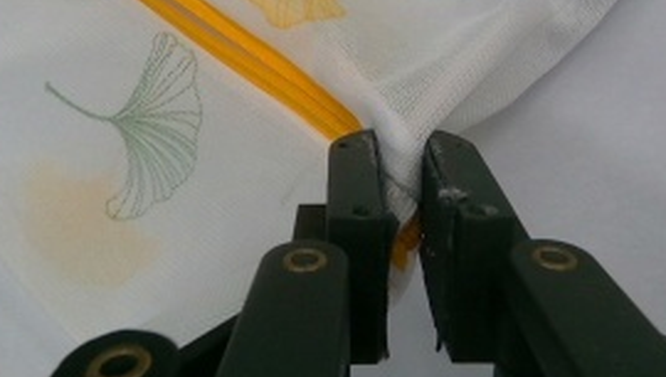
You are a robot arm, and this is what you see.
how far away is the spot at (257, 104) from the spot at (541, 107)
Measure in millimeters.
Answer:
82 millimeters.
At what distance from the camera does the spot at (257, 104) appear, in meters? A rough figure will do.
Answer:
0.16 meters.
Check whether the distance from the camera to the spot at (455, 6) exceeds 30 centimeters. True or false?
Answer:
False.
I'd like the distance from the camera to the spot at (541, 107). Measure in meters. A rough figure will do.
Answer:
0.13 meters.
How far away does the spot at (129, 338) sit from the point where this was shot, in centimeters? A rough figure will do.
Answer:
6 centimeters.
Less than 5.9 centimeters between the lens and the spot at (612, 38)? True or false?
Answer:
False.
